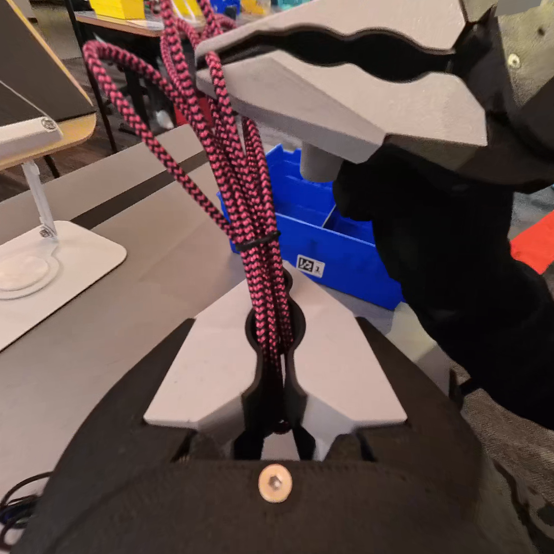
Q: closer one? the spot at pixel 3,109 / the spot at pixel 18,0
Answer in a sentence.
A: The nearer one is the spot at pixel 3,109.
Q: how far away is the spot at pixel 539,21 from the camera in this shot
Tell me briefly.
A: 0.113 metres.
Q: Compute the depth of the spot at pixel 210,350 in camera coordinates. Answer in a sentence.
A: Its depth is about 0.081 metres.
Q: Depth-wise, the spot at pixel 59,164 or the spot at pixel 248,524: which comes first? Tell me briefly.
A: The spot at pixel 248,524, I think.
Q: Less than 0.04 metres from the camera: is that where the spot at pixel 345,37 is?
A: No.
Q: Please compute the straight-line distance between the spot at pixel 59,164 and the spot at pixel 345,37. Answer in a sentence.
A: It's about 2.589 metres.
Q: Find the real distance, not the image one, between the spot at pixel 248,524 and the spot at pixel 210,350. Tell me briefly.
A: Somewhere around 0.046 metres.
